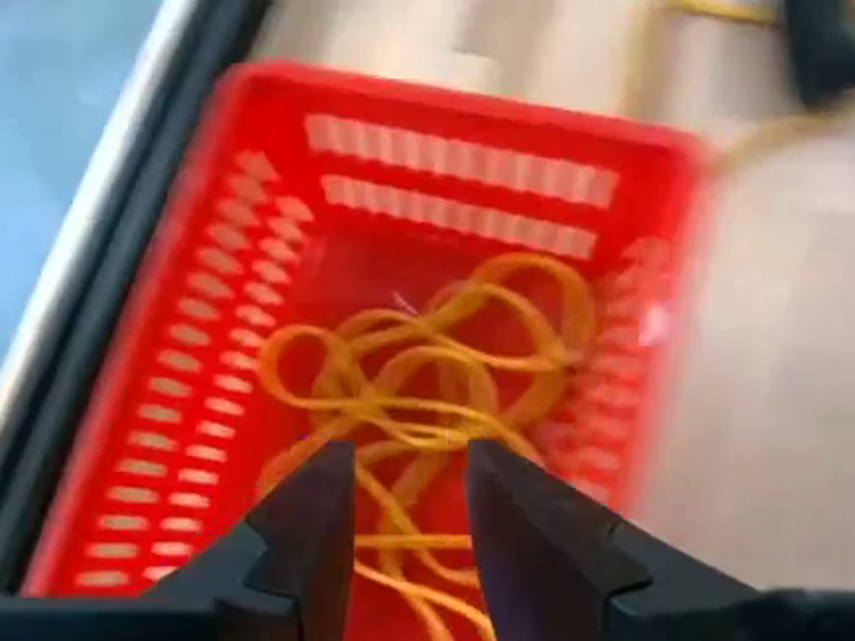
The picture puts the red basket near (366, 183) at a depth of 180 mm.
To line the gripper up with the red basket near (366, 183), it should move 9 mm left and 40 mm up.
